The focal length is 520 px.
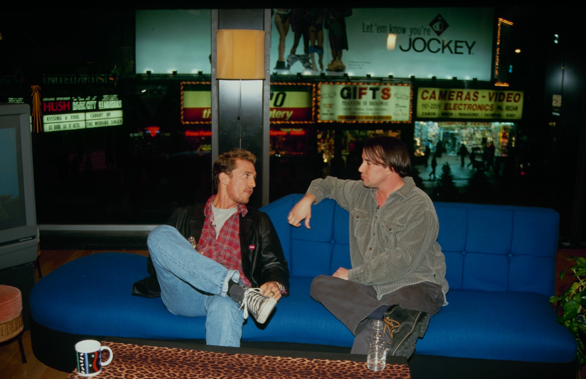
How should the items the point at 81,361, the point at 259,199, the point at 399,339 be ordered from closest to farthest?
the point at 81,361, the point at 399,339, the point at 259,199

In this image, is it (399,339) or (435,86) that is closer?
(399,339)

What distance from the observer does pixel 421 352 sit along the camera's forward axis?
2311 millimetres

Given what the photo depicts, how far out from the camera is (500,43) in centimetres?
495

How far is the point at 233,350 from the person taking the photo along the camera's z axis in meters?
1.96

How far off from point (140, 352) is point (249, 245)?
2.91 feet

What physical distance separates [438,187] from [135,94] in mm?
3210

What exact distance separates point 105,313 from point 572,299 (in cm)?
215

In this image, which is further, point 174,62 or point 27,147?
point 174,62

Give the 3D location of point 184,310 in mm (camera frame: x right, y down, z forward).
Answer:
(-505, 562, 2400)

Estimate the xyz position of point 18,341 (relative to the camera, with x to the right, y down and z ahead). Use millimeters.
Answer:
(-1508, 835, 2826)

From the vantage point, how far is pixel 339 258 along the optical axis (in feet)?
9.43

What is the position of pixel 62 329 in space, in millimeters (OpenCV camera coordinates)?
(-1098, 666, 2451)

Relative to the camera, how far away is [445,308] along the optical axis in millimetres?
2500

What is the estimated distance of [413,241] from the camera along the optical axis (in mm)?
2406

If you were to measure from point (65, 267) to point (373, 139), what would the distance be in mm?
1848

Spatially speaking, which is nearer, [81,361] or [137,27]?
[81,361]

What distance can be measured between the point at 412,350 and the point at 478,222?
935 millimetres

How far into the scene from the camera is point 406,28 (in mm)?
4840

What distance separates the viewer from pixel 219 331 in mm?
2221

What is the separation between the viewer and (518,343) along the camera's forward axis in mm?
2254

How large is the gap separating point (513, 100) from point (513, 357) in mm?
3460

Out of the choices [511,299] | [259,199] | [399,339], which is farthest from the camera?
[259,199]
